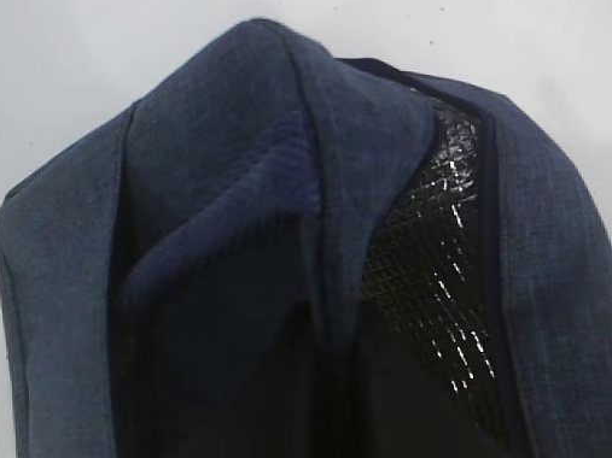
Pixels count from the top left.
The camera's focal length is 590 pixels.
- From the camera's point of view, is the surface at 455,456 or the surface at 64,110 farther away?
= surface at 64,110
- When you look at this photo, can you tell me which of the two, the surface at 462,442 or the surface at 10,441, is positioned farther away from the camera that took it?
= surface at 10,441
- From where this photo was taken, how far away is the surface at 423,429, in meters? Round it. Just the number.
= 0.08
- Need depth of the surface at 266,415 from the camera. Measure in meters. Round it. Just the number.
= 0.08
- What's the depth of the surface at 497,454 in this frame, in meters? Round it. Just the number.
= 0.07
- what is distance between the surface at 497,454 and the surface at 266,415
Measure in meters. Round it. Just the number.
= 0.03
